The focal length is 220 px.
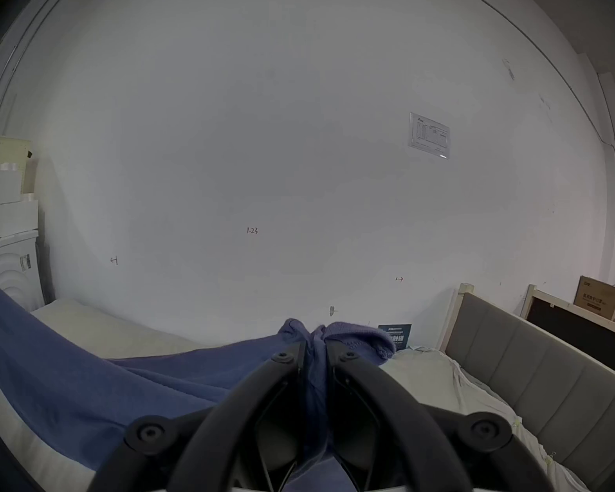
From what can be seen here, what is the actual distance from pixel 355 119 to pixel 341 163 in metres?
0.20

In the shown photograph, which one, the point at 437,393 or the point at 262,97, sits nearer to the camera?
the point at 437,393

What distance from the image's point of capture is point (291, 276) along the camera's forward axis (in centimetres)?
83.8

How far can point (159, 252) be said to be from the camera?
0.77 metres

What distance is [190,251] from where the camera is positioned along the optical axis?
2.577ft

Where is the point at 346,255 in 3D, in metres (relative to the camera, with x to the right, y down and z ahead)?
(0.149, 0.036, 0.848)

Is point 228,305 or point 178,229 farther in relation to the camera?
point 228,305

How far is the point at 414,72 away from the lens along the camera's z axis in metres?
0.75

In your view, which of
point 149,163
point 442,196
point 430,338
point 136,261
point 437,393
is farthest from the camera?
point 430,338

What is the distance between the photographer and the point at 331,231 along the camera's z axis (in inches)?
32.54

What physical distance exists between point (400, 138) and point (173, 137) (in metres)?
0.91

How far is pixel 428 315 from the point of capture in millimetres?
937

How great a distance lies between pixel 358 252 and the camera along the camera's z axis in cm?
85.1

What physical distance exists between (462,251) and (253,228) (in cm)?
94.7

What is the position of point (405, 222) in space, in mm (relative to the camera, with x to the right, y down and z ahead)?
(401, -95, 851)

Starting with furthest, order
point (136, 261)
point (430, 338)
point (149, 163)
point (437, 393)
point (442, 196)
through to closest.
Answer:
point (430, 338)
point (442, 196)
point (136, 261)
point (149, 163)
point (437, 393)

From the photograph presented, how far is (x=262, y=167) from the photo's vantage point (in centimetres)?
76.4

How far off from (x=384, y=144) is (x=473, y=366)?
0.97 m

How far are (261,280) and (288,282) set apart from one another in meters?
0.10

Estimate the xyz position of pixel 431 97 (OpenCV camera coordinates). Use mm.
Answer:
(565, -690, 773)

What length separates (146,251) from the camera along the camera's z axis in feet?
2.51

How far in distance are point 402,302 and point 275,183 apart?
0.73m

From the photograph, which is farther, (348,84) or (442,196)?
(442,196)
